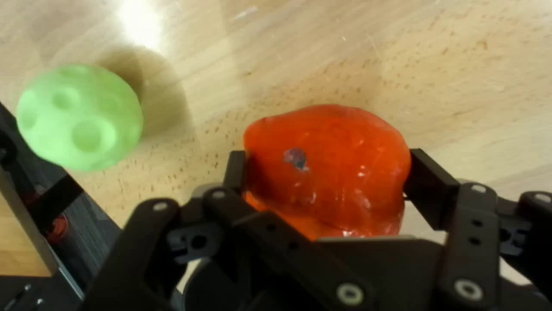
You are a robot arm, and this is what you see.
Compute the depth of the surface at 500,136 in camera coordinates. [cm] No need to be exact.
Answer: 20 cm
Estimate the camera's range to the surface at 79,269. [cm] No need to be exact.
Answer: 153 cm
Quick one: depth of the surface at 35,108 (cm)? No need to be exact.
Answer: 18 cm
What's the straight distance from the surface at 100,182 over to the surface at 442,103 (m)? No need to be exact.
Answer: 0.26 m
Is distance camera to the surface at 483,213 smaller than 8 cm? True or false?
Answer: false
